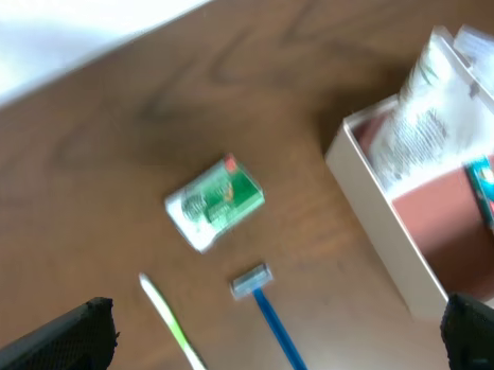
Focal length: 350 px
**To crop away whatever lies beyond the green-and-white Dettol soap packet at (x=218, y=199), on the side opposite the teal toothpaste tube at (x=479, y=171), which edge of the image would you trim, right or left?**
Left

**If I want a cropped picture showing the teal toothpaste tube at (x=479, y=171) without the green toothbrush at (x=157, y=300), should I cut from the left or right side?**
Left

**If only the left half of the picture were kept, would the green toothbrush at (x=157, y=300) be cropped out?**
No

